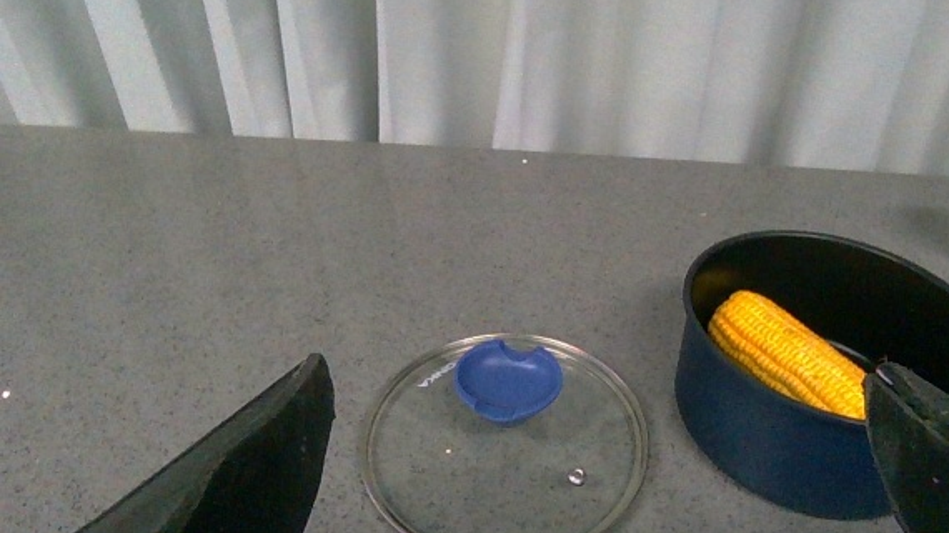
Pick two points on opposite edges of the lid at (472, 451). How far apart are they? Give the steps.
True span: about 16.6 cm
Edge pixels: (362, 451), (648, 451)
Span in pixels = 648 - 362 = 286 px
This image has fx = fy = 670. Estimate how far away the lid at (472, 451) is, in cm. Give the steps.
Distance from the camera = focal length * true span / span in pixels = 670 * 16.6 / 286 = 38.9 cm
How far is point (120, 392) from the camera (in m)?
0.425
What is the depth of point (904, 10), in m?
0.632
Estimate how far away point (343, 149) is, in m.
0.756
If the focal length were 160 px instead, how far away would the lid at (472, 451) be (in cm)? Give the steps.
Distance from the camera = focal length * true span / span in pixels = 160 * 16.6 / 286 = 9.3 cm
